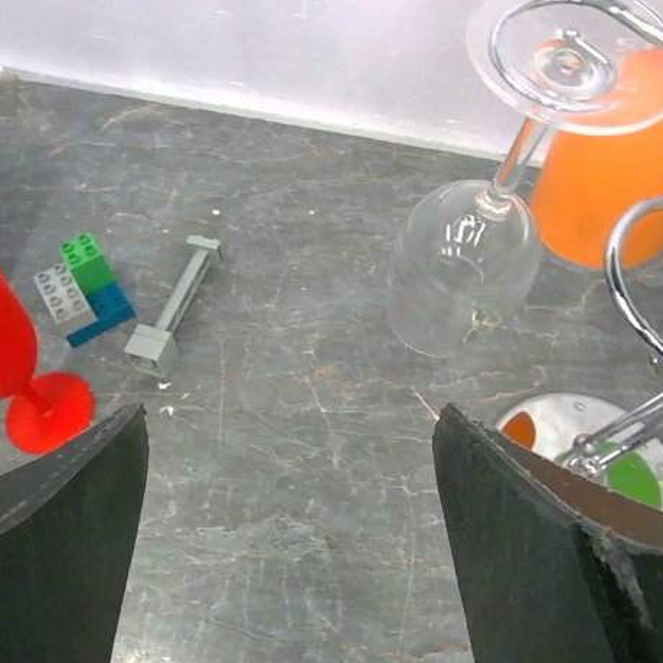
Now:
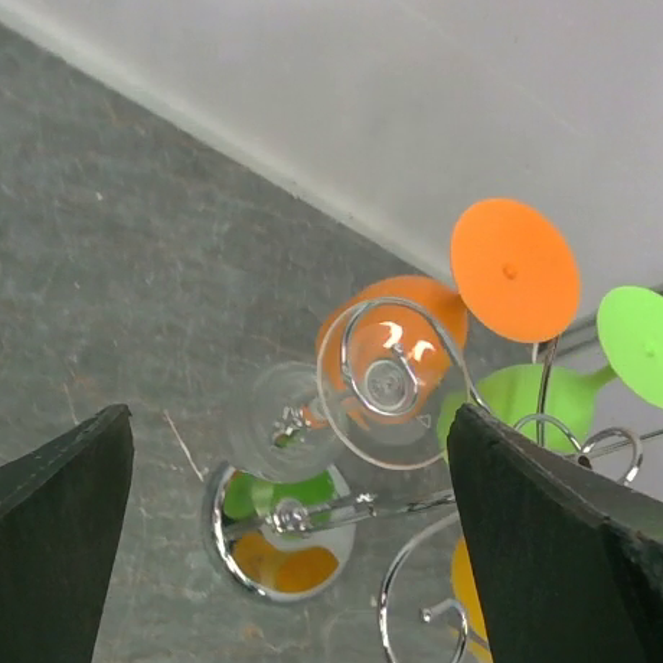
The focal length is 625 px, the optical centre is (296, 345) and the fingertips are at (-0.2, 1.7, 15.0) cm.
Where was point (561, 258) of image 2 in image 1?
out of view
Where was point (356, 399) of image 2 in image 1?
[534, 103]
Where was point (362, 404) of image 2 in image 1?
[543, 105]
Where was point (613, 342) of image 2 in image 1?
out of view
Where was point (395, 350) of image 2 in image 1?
[561, 38]
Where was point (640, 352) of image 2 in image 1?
out of view
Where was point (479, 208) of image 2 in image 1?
out of view
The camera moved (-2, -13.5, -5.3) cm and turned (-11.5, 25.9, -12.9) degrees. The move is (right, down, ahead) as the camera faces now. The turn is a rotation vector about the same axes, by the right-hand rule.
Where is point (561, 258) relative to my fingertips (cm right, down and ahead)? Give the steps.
In image 1: out of view, so can't triangulate
Depth by eye ≈ 31.5 cm
Right of the camera = (x - centre x) × depth / focal length = (561 - 296) × 31.5 / 625 = 13.4 cm
Down from the camera = (y - centre y) × depth / focal length = (258 - 345) × 31.5 / 625 = -4.4 cm
From the fingertips = (right, down, depth) - fingertips = (13.4, -4.4, 31.5) - (-0.2, 1.7, 15.0) = (13.6, -6.1, 16.5) cm
Between the fingers? no
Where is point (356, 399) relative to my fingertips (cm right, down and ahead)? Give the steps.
In image 1: (534, 103)
Lens distortion: small
Corrected for the turn = (534, 103) rotated by (11.5, -25.9, 12.9) degrees = (312, 3)
Parallax in y = 3 - 399 = -396 px
Pixels from centre = 3 - 345 = -342 px
Depth = (focal length × move down - pixels from centre × move ahead) / parallax = (625 × (-13.5) - (-342) × (-5.3)) / (-396) = (-8437.5 - 1812.6) / (-396) = -10250.1 / (-396) = 25.9 cm
Right of the camera = (x - centre x) × depth / focal length = (356 - 296) × 25.9 / 625 = 2.5 cm
Down from the camera = (y - centre y) × depth / focal length = (399 - 345) × 25.9 / 625 = 2.2 cm
From the fingertips = (right, down, depth) - fingertips = (2.5, 2.2, 25.9) - (-0.2, 1.7, 15.0) = (2.7, 0.5, 10.9) cm
Between the fingers? no
